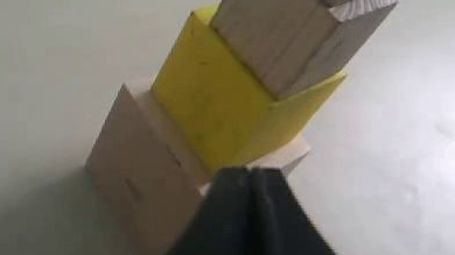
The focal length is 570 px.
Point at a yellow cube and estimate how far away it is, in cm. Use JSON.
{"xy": [223, 110], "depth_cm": 26.2}
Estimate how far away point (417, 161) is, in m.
0.48
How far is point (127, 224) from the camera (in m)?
0.33
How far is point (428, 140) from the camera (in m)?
0.50
